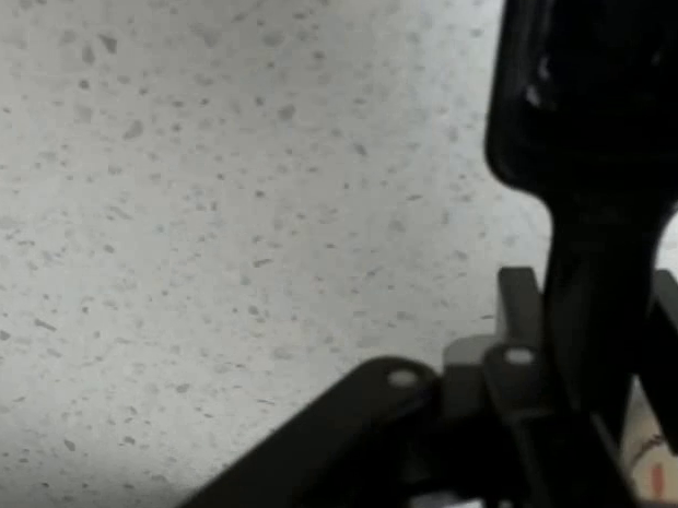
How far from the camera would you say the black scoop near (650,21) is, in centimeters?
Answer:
11.6 centimeters.
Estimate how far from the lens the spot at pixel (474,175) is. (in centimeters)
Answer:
19.9 centimeters.
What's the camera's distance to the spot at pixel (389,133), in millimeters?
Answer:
195 millimeters.
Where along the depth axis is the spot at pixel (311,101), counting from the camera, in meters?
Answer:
0.192 meters.
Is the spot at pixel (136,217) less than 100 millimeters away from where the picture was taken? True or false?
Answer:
False.
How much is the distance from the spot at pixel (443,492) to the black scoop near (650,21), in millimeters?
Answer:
78 millimeters.
